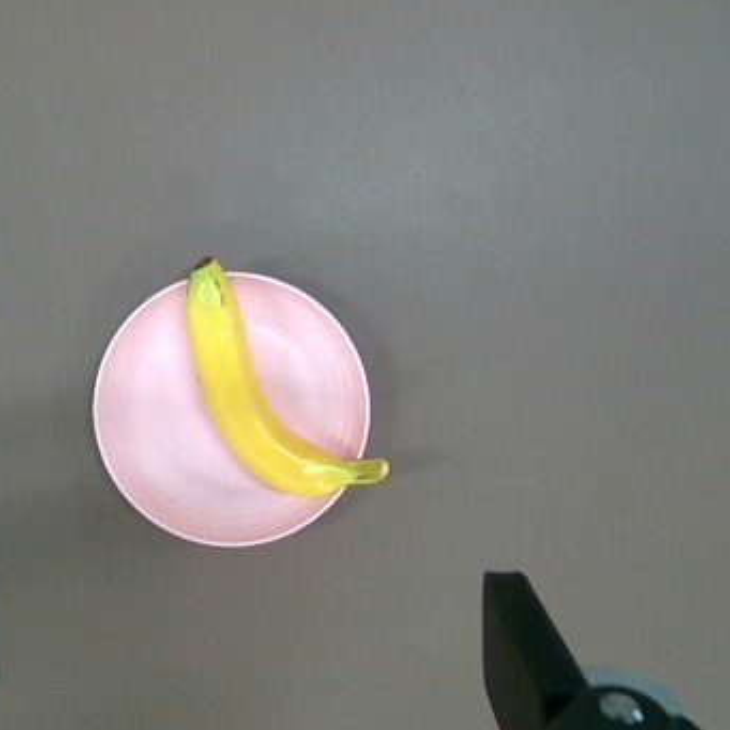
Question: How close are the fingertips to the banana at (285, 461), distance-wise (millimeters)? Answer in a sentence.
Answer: The distance separating the banana at (285, 461) from the fingertips is 416 millimeters.

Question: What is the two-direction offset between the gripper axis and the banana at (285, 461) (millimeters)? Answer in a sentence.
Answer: The in-plane displacement from the gripper axis to the banana at (285, 461) amounts to 9 millimeters to the right and 108 millimeters down.

